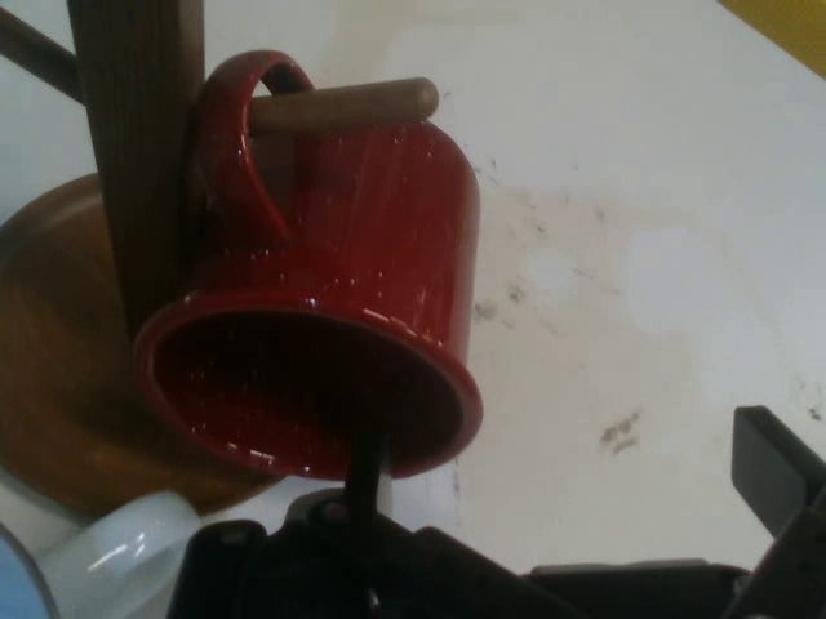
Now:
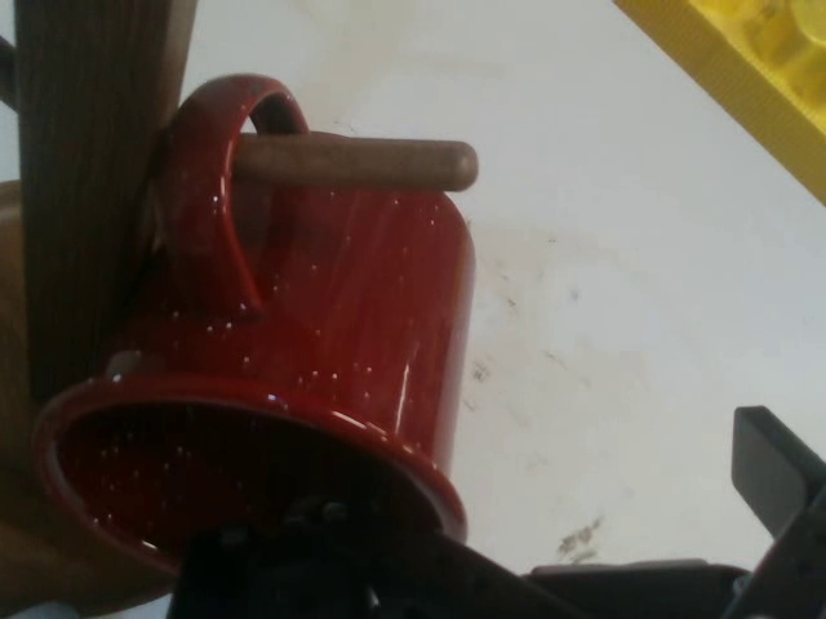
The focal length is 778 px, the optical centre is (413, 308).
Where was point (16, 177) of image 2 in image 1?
[95, 168]
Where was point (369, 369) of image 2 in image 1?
[381, 274]
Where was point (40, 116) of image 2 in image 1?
[101, 106]
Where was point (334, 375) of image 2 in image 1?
[352, 281]
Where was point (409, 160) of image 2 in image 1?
[382, 98]
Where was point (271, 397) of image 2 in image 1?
[305, 301]
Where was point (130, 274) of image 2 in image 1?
[190, 226]
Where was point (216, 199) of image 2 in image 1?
[240, 152]
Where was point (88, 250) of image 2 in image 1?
[154, 210]
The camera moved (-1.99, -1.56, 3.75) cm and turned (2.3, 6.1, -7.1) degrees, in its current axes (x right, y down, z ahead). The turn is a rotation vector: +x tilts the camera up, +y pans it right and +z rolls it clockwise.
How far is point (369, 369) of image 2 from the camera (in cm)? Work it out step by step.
In image 1: (381, 274)
Lens distortion: small
Corrected for the turn = (381, 274) rotated by (-2.3, -6.1, 7.1) degrees = (300, 296)
Shift in y = 296 − 369 = -73 px
Pixels from centre = 296 − 308 = -12 px
Depth = (focal length × move down − pixels from centre × move ahead) ÷ shift = (778 × (-1.56) − (-12) × 3.75) ÷ (-73) = (-1213.68 − (-45)) ÷ (-73) = -1168.68 ÷ (-73) = 16.0 cm
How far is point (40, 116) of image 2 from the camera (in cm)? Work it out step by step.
In image 1: (101, 106)
Lens distortion: small
Corrected for the turn = (101, 106) rotated by (-2.3, -6.1, 7.1) degrees = (32, 87)
Shift in y = 87 − 116 = -29 px
Pixels from centre = 87 − 308 = -221 px
Depth = (focal length × move down − pixels from centre × move ahead) ÷ shift = (778 × (-1.56) − (-221) × 3.75) ÷ (-29) = (-1213.68 − (-828.75)) ÷ (-29) = -384.93 ÷ (-29) = 13.3 cm
